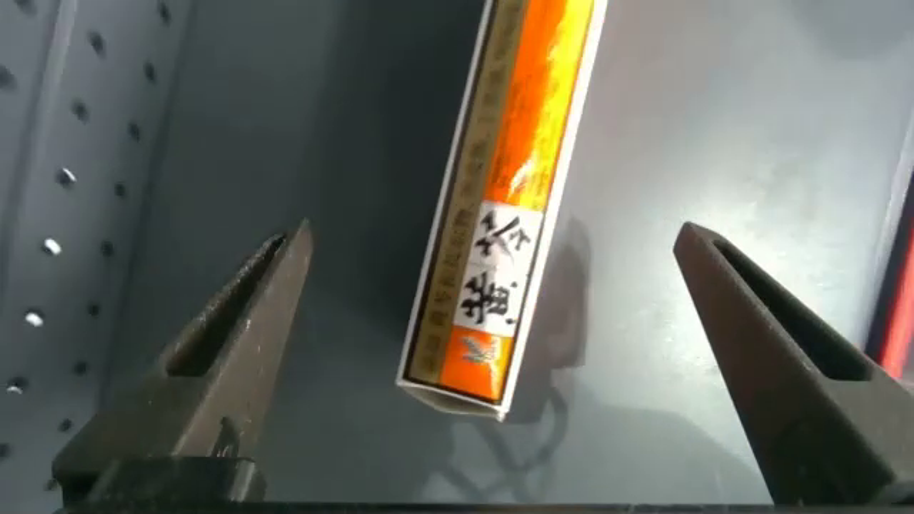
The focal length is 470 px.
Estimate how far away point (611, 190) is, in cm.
17.2
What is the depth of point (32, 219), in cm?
15.8
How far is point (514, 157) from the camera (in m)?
0.132
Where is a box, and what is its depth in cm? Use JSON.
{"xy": [493, 243], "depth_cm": 13.2}
